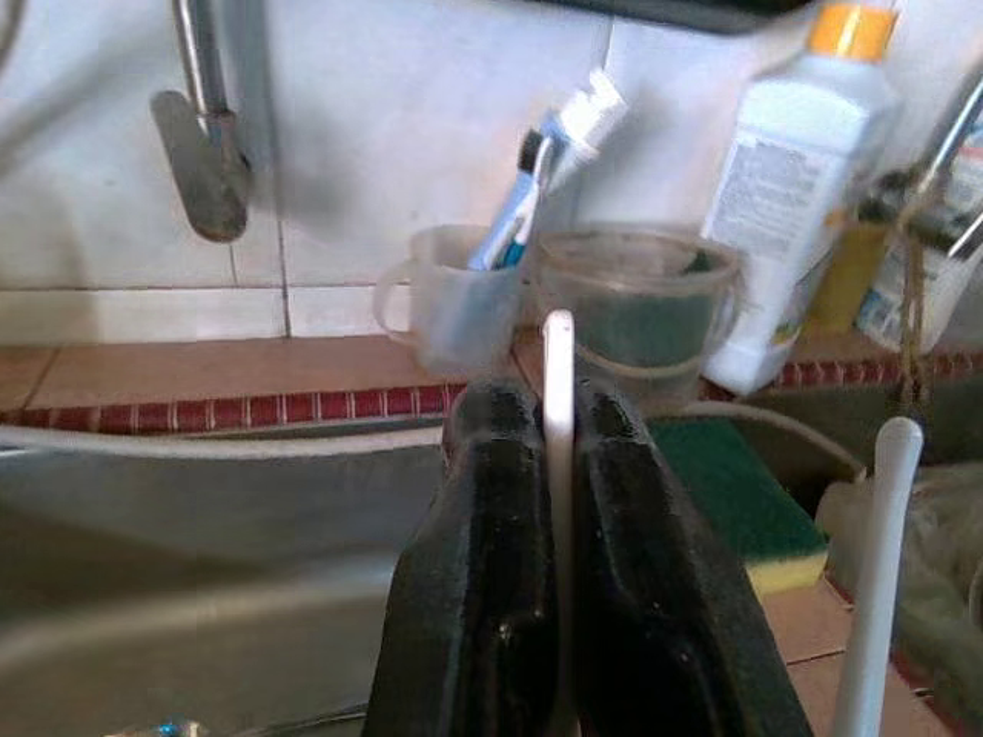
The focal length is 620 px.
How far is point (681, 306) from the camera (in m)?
0.335
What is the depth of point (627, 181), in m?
0.414
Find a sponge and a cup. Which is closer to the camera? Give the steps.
Sponge: at (753, 513), depth ≈ 29.4 cm
Cup: at (463, 307), depth ≈ 36.0 cm
Comparison: 29.4 < 36.0
Closer: sponge
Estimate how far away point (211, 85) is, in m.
0.291
